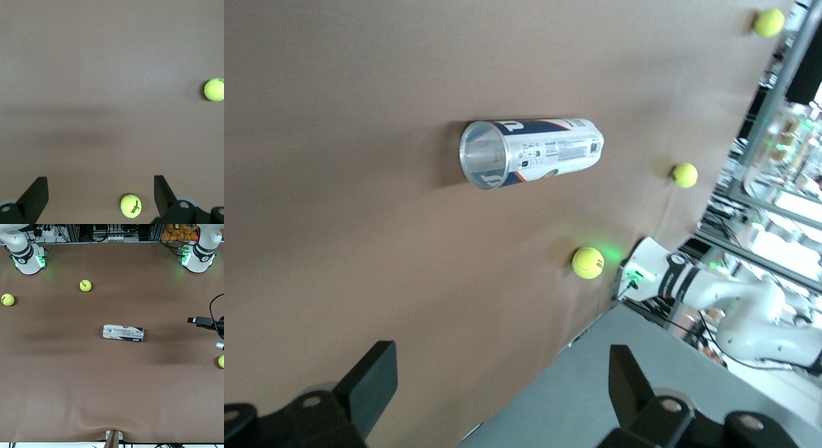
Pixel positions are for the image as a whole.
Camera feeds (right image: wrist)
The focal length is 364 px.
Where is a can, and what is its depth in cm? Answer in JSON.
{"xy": [542, 152], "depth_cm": 42.0}
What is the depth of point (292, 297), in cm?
34.4
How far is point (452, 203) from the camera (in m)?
0.448
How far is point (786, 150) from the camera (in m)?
2.060
